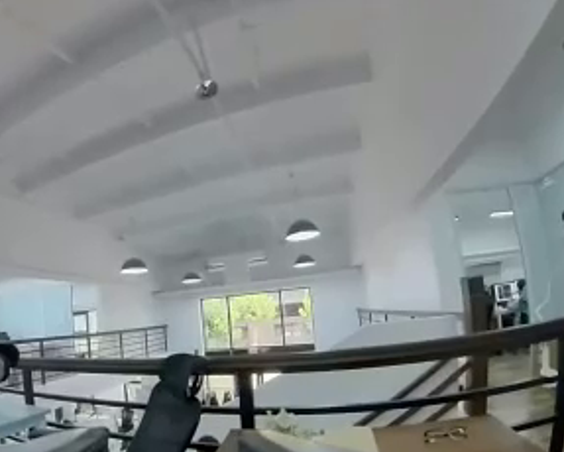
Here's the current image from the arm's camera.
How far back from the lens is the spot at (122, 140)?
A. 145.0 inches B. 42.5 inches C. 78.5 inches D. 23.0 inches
A
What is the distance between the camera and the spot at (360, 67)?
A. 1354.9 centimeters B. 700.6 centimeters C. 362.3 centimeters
C
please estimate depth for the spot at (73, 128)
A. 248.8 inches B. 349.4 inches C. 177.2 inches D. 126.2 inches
D
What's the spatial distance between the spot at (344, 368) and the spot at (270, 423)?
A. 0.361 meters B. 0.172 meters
A
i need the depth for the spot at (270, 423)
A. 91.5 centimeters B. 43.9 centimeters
A
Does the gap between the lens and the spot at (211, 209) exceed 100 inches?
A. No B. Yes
B
